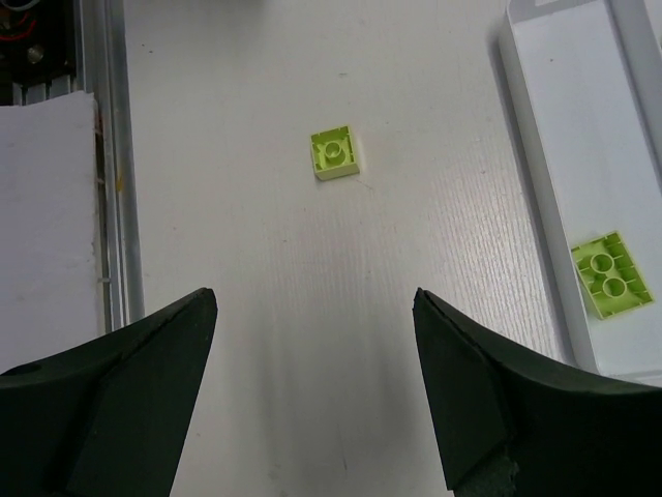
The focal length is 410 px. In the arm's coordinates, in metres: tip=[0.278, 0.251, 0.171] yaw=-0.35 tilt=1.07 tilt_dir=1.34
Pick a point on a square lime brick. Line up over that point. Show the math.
Square lime brick: at (612, 280)
Where the gripper would land: (367, 312)
Error right in the picture ≈ 0.156 m
Error up in the picture ≈ 0.019 m
Picture right, in the arm's axes = (cos(yaw), sin(yaw)) = (cos(-0.35), sin(-0.35)) = (0.939, -0.343)
Picture up, in the arm's axes = (-sin(yaw), cos(yaw)) = (0.343, 0.939)
Move = error right × picture right + error up × picture up = 0.156 × (0.939, -0.343) + 0.019 × (0.343, 0.939) = (0.153, -0.036) m
Goal = tip + move = (0.278, 0.251) + (0.153, -0.036) = (0.431, 0.215) m
Distance to move = √(0.153² + (-0.036)²) = 0.157 m
Lined up before moving (within 0.02 m)? 0.157 ≥ 0.02, so no
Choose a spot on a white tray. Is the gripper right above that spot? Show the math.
White tray: at (582, 59)
Where the gripper would land: (367, 312)
Error right in the picture ≈ 0.158 m
Error up in the picture ≈ 0.178 m
Picture right, in the arm's axes = (cos(yaw), sin(yaw)) = (cos(-0.35), sin(-0.35)) = (0.939, -0.343)
Picture up, in the arm's axes = (-sin(yaw), cos(yaw)) = (0.343, 0.939)
Move = error right × picture right + error up × picture up = 0.158 × (0.939, -0.343) + 0.178 × (0.343, 0.939) = (0.209, 0.113) m
Goal = tip + move = (0.278, 0.251) + (0.209, 0.113) = (0.487, 0.364) m
Distance to move = √(0.209² + 0.113²) = 0.238 m
Lined up (within 0.02 m)? 0.238 ≥ 0.02, so no
